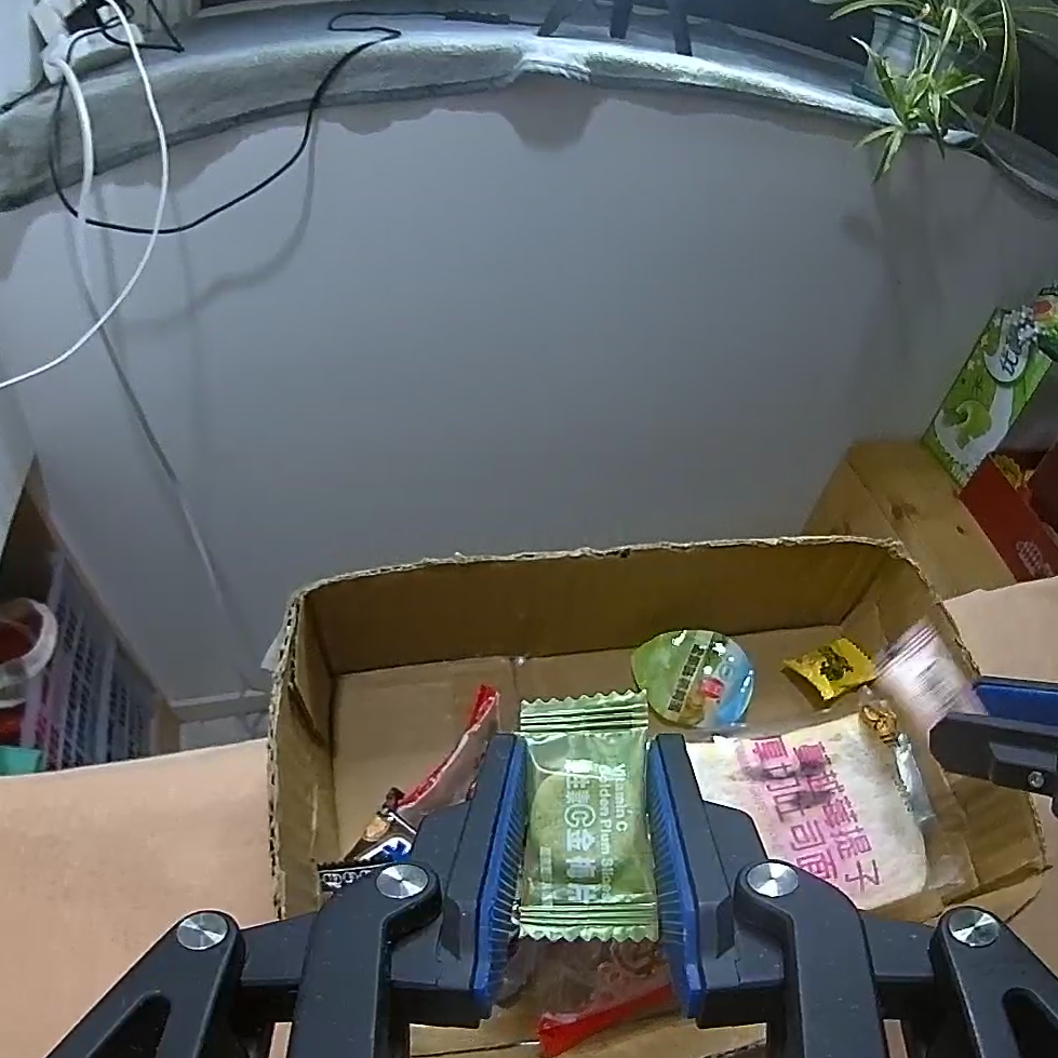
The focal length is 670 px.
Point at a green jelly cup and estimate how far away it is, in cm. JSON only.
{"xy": [697, 677], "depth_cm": 26.2}
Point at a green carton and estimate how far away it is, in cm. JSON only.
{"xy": [1010, 374], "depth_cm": 70.2}
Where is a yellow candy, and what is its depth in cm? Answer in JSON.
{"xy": [832, 671], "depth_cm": 28.1}
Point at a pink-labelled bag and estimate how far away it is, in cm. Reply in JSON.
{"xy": [816, 817], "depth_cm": 21.6}
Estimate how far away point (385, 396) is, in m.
0.58
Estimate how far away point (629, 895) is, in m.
0.10
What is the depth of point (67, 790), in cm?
20.4
